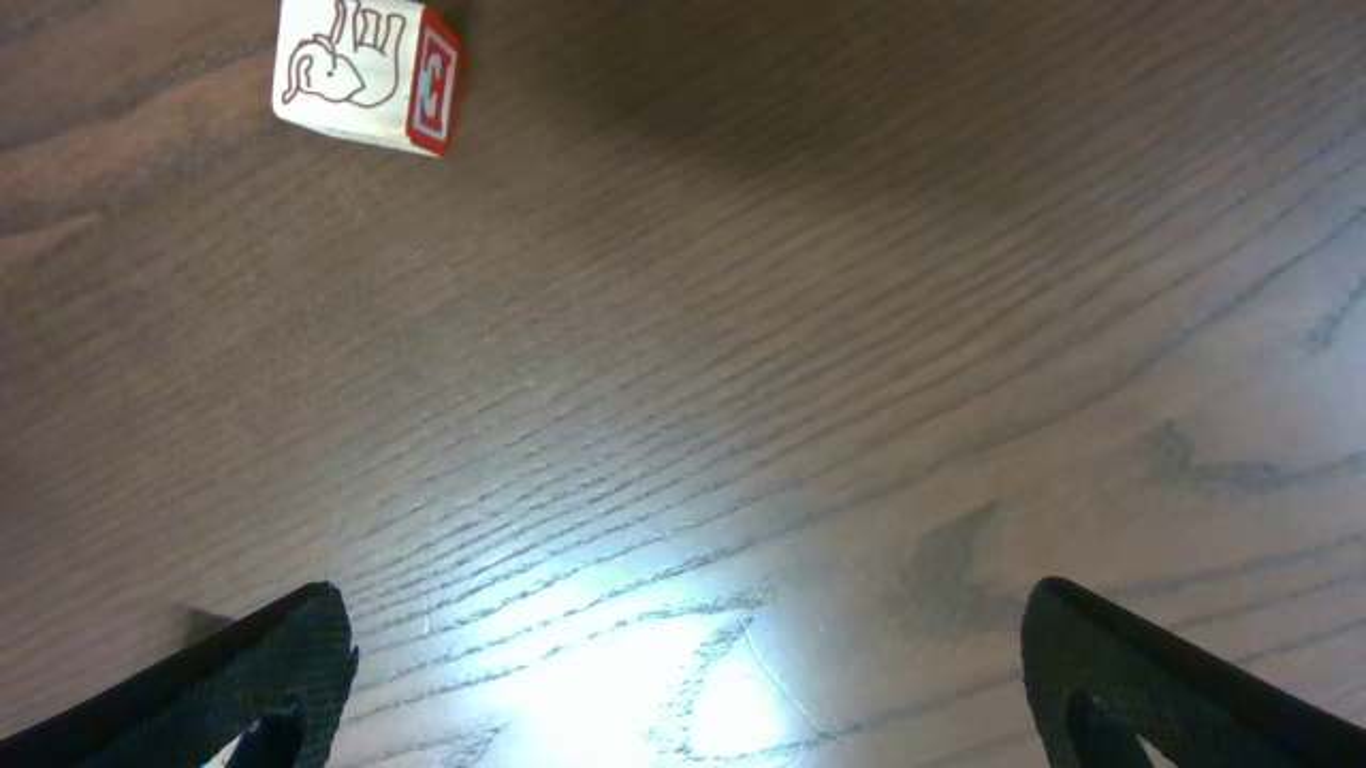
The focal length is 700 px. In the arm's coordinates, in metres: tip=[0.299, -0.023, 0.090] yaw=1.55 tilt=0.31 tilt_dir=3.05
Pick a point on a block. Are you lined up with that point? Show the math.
Block: pixel (368, 52)
Where the gripper would land: (670, 459)
Error right in the picture ≈ -0.066 m
Error up in the picture ≈ 0.100 m
Picture right, in the arm's axes = (cos(yaw), sin(yaw)) = (cos(1.55), sin(1.55)) = (0.021, 1.000)
Picture up, in the arm's axes = (-sin(yaw), cos(yaw)) = (-1.000, 0.021)
Move = error right × picture right + error up × picture up = -0.066 × (0.021, 1.000) + 0.100 × (-1.000, 0.021) = (-0.101, -0.064) m
New position = tip + move = (0.299, -0.023) + (-0.101, -0.064) = (0.198, -0.087) m
Distance to move = √((-0.101)² + (-0.064)²) = 0.120 m
Lined up (within 0.02 m)? 0.120 ≥ 0.02, so no
